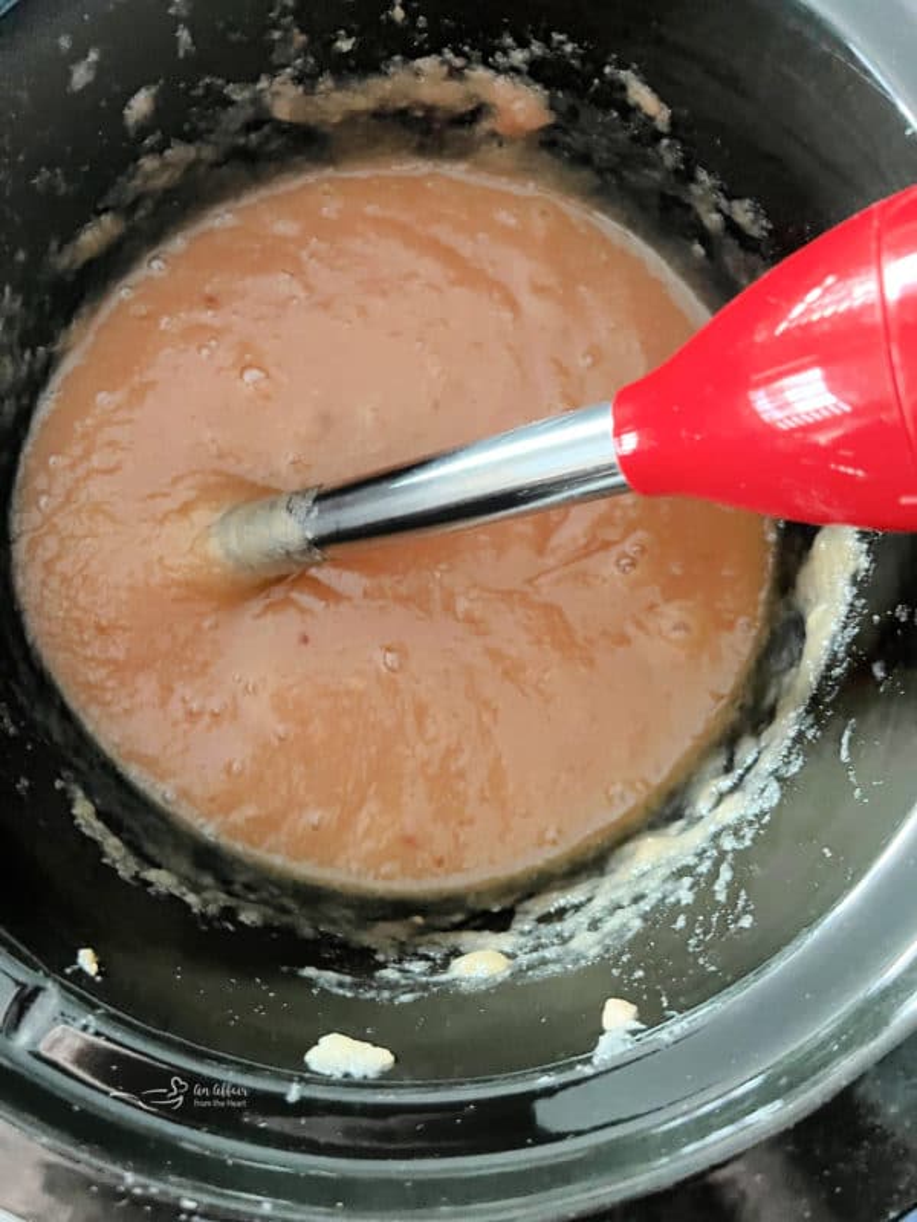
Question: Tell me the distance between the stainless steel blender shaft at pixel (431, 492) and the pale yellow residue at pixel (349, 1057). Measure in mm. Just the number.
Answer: 171

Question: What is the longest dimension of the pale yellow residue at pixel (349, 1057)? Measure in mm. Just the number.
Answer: 26

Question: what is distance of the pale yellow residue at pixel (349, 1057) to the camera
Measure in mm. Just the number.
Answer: 504

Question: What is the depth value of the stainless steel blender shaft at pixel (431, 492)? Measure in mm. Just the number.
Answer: 487

